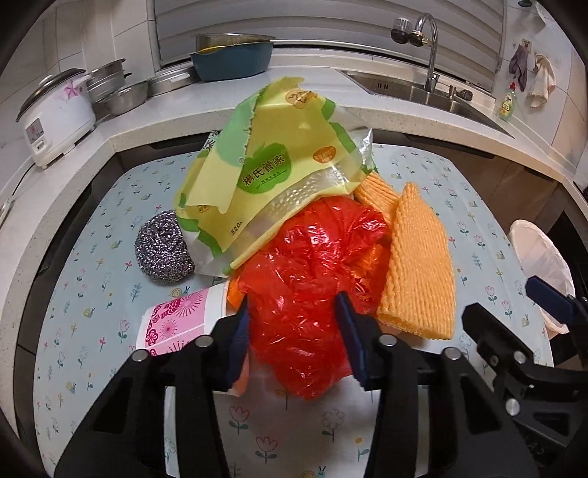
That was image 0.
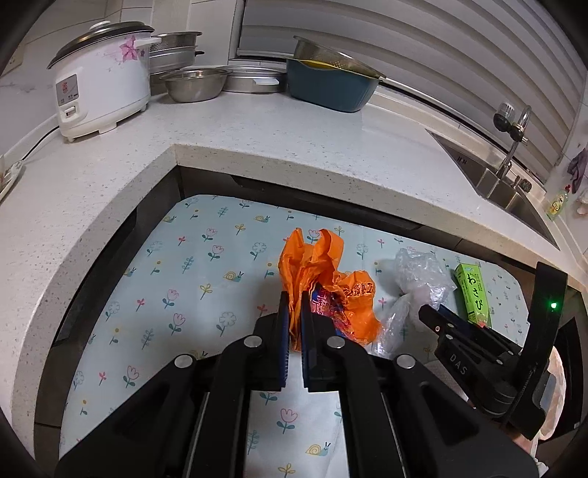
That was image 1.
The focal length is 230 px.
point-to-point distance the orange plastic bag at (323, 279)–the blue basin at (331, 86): 0.492 metres
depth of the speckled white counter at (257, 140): 0.306 metres
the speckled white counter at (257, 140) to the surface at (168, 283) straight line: 0.228 metres
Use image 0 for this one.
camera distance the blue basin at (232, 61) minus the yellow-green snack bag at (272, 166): 0.318 metres
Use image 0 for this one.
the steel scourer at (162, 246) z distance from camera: 0.180 metres
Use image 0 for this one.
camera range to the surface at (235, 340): 0.083 metres
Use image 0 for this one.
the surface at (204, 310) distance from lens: 0.142 metres
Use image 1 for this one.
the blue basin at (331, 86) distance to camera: 0.444 metres
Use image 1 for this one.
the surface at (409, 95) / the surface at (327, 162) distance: 0.677 metres
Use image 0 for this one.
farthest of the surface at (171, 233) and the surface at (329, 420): The surface at (171, 233)
